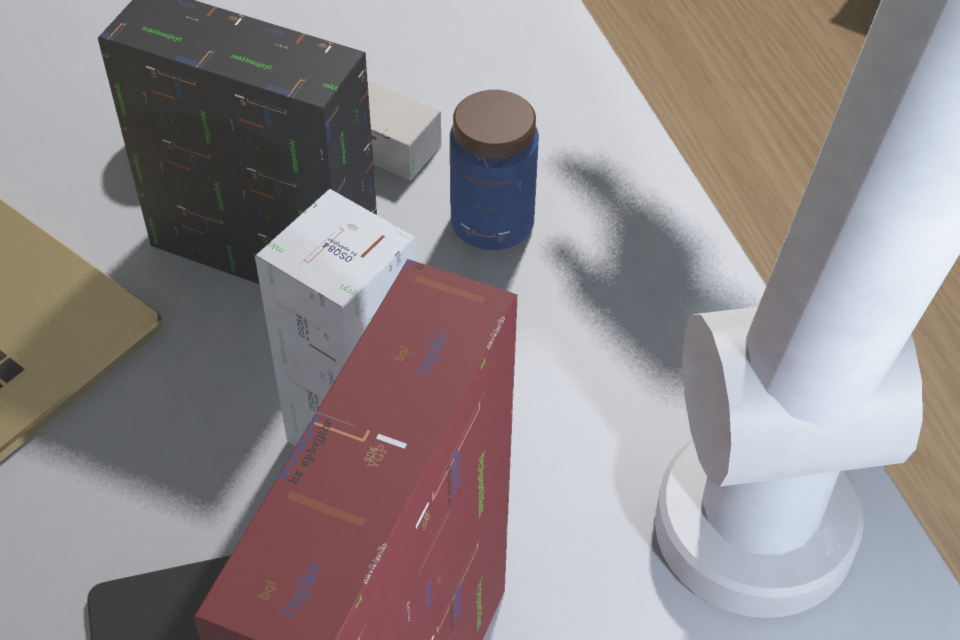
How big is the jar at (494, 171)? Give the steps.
Physical size ≈ 12.2 cm
Edges: (494, 90), (494, 249)
Size in the image = 249 - 90 = 159 px
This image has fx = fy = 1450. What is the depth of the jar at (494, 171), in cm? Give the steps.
Depth = focal length · physical size / size in the image = 1450 · 12.2 / 159 = 111.3 cm
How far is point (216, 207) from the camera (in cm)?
103.9
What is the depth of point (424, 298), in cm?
69.5
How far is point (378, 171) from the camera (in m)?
1.166
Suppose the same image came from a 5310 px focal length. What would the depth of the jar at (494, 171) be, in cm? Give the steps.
Depth = focal length · physical size / size in the image = 5310 · 12.2 / 159 = 407.4 cm
